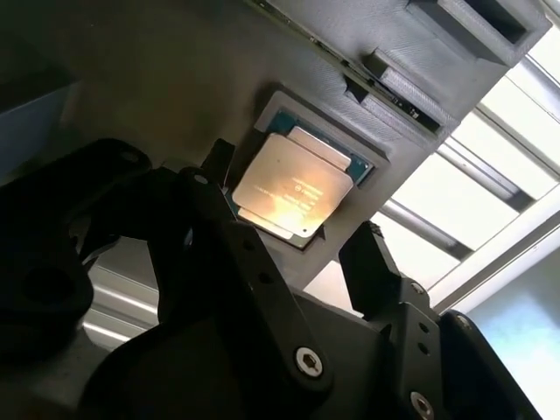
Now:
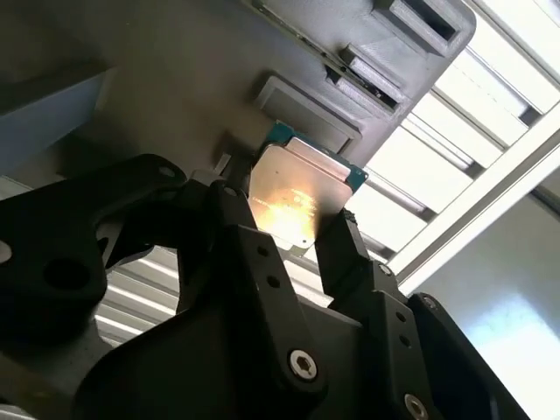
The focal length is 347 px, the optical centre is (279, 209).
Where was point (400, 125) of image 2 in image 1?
[435, 150]
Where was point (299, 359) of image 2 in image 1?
on the gripper
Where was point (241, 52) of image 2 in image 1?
[238, 59]
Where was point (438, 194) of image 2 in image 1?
[475, 229]
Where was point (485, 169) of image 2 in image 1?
[535, 200]
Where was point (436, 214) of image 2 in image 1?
[471, 251]
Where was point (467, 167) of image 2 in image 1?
[511, 197]
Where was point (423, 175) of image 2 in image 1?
[459, 206]
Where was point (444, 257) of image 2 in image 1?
[479, 299]
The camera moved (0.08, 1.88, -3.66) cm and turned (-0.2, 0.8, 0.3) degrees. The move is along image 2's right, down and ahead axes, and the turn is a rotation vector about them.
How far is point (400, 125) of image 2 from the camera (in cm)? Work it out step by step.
In image 1: (435, 150)
Lens distortion: small
Corrected for the turn = (435, 150) rotated by (0.2, -0.8, -0.3) degrees = (429, 148)
Disparity in x = 429 - 400 = 29 px
Pixels from centre = 429 - 279 = 150 px
Depth = (focal length · move right - pixels from centre · move ahead) / disparity = (347 · 0.08 - 150 · (-3.66)) / 29 = (27.76 - (-549)) / 29 = 576.76 / 29 = 19.9 cm
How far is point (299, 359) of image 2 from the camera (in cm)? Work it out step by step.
In image 1: it moves with the camera, so can't triangulate
Depth by eye ≈ 6.3 cm
